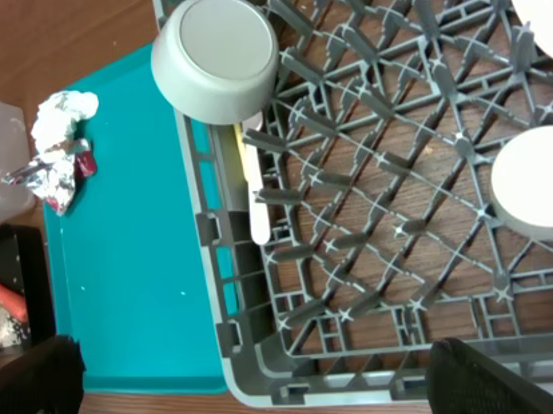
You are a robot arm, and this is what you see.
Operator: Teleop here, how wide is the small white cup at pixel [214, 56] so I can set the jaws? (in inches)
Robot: roughly 4.0 inches
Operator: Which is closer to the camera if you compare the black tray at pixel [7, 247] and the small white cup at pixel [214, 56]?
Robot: the small white cup
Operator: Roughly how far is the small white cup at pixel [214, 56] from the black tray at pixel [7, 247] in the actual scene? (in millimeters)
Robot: roughly 520 millimeters
